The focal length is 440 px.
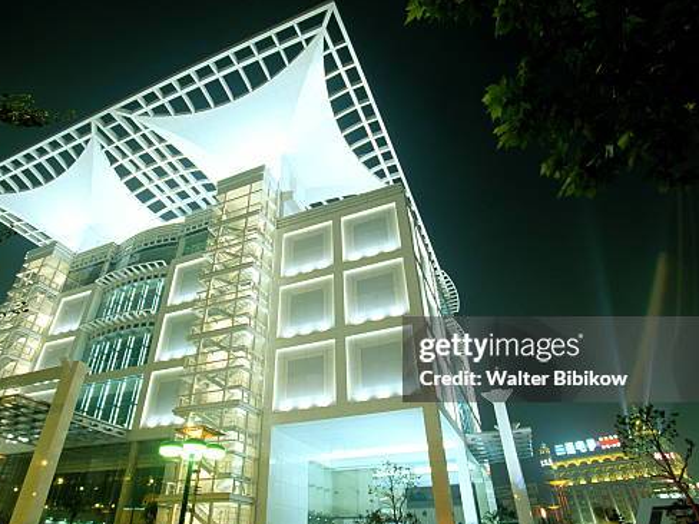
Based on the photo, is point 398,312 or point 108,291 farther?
point 108,291

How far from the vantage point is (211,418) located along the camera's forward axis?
21684mm

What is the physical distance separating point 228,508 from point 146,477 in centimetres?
648

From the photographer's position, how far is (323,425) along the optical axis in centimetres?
2185

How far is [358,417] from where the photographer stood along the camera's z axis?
20.7 metres

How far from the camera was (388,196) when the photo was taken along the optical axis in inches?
1061

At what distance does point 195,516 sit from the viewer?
1898 cm

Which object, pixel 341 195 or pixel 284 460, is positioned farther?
pixel 341 195

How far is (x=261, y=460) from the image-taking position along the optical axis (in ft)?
69.4

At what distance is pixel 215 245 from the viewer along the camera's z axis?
27.5 m

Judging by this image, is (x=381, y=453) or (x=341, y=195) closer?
(x=381, y=453)

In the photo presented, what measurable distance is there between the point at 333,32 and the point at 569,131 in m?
28.8

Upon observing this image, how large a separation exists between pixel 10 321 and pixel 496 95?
38.9 m

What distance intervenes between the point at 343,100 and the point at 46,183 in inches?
1044

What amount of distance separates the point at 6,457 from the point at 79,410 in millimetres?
5948

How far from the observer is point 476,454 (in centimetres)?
3470

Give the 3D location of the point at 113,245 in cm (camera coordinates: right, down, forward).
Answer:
(-2019, -139, 3667)

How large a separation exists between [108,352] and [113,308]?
12.7 ft

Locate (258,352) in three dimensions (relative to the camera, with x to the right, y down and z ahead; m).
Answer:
(-4.95, 4.93, 23.65)

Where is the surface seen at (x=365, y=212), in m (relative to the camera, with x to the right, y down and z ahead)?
(0.97, -3.02, 27.25)

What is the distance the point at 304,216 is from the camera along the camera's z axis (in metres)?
28.5

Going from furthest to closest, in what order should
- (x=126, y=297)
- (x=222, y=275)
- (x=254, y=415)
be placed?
(x=126, y=297)
(x=222, y=275)
(x=254, y=415)

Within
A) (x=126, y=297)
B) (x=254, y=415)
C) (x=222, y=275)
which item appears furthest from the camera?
(x=126, y=297)
